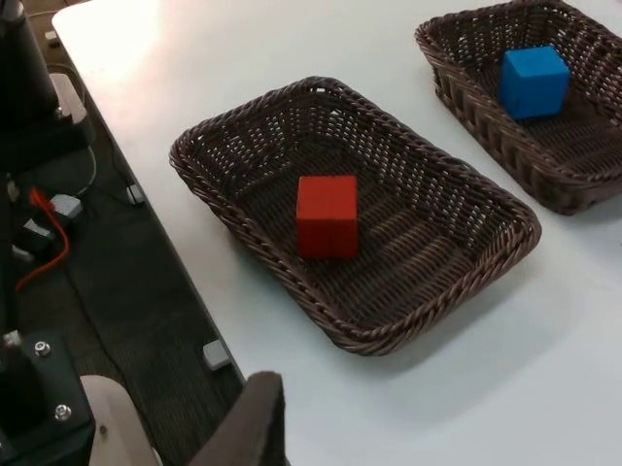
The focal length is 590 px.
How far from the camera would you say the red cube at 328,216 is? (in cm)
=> Estimated at 46.6 cm.
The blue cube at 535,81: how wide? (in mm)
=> Approximately 70 mm.
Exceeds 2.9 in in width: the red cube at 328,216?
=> Nope.
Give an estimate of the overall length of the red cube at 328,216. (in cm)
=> About 6.9 cm.
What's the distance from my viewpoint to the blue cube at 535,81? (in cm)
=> Depth: 58.4 cm.
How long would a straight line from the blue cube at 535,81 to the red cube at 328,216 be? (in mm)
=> It comes to 274 mm.
